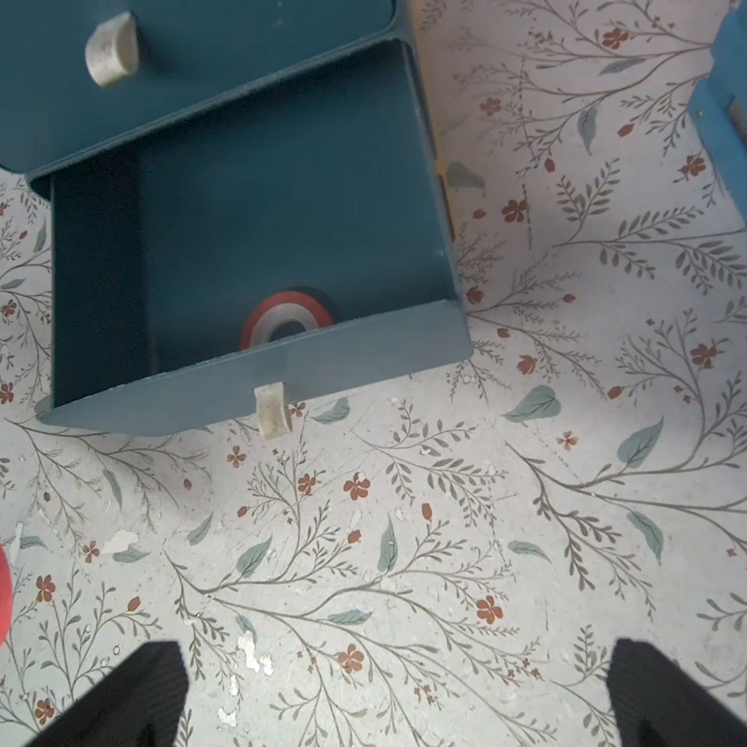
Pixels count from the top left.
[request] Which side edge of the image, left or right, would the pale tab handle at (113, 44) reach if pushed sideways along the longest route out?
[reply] Right
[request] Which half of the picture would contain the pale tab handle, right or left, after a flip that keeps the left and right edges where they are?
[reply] Left
